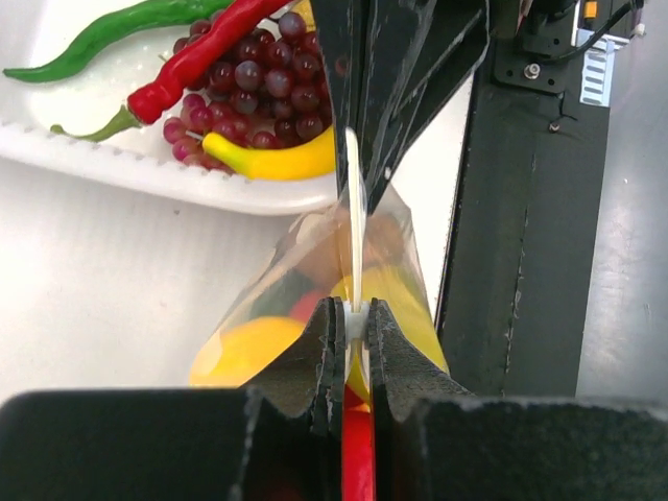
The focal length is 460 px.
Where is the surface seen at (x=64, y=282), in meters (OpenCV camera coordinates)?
(-0.223, 0.026, 0.389)

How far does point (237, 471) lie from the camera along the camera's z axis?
1.22 inches

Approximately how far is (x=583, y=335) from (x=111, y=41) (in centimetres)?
48.1

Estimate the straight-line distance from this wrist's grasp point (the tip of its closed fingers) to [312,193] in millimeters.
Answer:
108

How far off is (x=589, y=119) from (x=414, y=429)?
0.460 m

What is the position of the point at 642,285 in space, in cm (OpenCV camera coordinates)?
(28.5, 3.2, 39.7)

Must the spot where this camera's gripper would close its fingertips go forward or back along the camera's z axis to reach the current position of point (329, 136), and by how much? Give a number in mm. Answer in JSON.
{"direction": "forward", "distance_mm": 175}

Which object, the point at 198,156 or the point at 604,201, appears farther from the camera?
the point at 604,201

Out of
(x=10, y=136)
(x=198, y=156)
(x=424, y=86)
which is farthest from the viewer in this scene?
(x=198, y=156)

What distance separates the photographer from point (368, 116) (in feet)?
0.465

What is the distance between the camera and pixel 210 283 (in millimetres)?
390

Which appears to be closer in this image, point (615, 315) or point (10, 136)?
point (10, 136)

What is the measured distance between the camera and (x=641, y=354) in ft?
1.286

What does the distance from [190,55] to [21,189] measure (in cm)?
19.9

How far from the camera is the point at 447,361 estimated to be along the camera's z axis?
0.388 m

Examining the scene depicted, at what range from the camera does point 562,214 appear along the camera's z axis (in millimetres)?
400

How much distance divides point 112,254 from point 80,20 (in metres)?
0.204

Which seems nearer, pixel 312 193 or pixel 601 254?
pixel 312 193

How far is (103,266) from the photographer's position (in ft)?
1.280

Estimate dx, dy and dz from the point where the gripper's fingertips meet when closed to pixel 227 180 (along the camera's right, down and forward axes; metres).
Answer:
(-0.065, -0.057, 0.094)

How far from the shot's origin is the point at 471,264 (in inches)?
15.56

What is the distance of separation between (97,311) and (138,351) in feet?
0.155

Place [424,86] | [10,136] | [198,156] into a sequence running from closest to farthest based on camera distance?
[424,86], [10,136], [198,156]

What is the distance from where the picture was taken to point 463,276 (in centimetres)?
39.4

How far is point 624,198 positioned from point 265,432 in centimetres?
46.6

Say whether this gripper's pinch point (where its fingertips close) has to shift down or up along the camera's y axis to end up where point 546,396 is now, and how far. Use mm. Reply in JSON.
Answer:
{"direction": "down", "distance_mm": 109}

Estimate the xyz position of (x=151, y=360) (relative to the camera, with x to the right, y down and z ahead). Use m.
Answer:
(-0.150, 0.091, 0.385)
